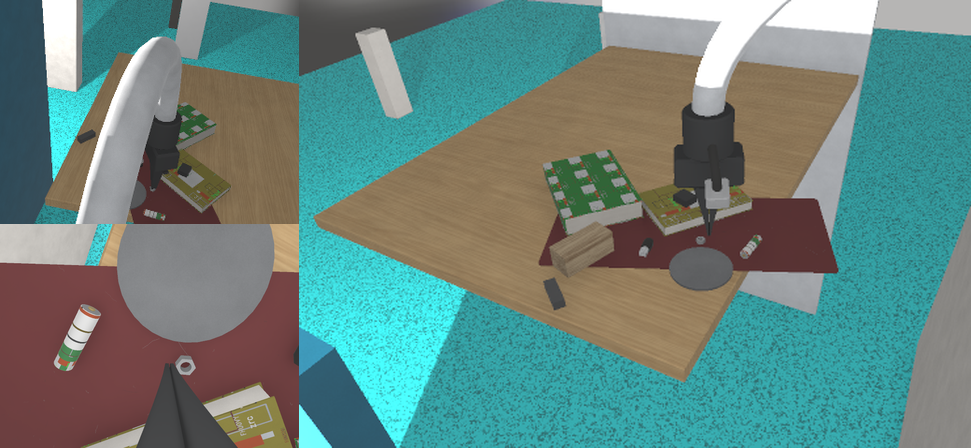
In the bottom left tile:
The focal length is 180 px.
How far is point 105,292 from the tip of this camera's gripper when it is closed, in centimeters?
7.0

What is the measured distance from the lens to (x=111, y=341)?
5.39 inches

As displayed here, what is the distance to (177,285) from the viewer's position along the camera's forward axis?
11.8cm

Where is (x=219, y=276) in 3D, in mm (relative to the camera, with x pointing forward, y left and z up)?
(115, -45, 38)

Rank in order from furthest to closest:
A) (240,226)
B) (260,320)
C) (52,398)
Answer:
(52,398), (260,320), (240,226)

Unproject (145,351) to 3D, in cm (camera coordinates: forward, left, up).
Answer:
(13.8, 0.3, -1.2)

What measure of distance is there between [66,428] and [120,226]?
0.575ft

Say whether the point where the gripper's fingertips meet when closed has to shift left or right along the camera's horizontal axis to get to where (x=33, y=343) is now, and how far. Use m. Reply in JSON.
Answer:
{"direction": "left", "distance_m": 0.104}

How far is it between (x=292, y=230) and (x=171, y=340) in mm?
101

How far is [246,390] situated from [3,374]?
201mm

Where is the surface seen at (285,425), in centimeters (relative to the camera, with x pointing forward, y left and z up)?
(15.4, -11.7, -7.7)

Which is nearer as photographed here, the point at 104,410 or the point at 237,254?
the point at 237,254

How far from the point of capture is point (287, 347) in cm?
13.2

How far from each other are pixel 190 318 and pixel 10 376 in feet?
0.512

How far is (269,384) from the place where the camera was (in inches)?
5.59

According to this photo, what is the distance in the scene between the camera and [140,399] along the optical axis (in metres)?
0.153

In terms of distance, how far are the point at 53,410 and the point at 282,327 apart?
197 mm

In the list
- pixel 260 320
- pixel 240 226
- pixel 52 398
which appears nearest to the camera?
pixel 240 226

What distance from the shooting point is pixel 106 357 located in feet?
0.465

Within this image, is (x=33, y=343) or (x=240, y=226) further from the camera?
(x=33, y=343)

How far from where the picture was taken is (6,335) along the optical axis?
0.140 m

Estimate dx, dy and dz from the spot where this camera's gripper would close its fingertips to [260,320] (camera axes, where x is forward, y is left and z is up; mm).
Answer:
(6, -65, 35)

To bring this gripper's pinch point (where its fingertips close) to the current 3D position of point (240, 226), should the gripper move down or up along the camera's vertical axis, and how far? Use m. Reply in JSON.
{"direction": "up", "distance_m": 0.088}

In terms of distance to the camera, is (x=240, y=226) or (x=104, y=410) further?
(x=104, y=410)

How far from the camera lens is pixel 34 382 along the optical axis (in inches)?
6.00

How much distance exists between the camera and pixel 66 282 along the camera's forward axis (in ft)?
0.409

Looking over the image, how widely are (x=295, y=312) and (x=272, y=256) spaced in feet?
0.143
